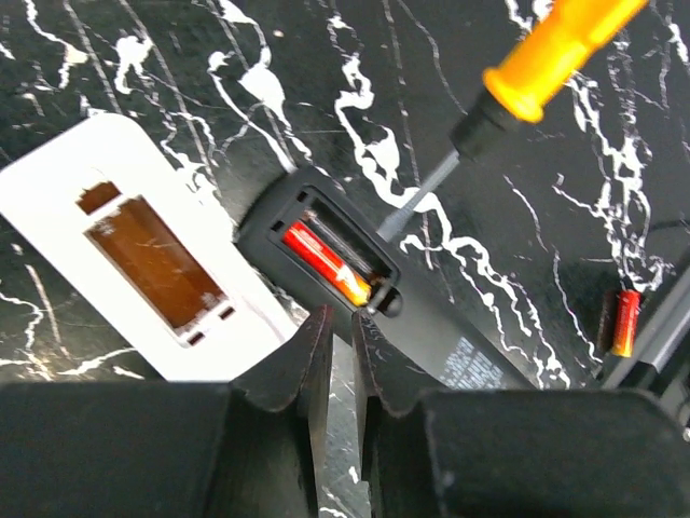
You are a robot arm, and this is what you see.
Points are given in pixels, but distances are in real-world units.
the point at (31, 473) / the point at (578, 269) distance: 28.5cm.
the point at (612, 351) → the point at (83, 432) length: 32.0cm.
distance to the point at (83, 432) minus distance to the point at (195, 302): -11.7cm.
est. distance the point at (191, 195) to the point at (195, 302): 3.8cm.
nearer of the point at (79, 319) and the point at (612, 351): The point at (79, 319).
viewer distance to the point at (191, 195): 14.5cm.
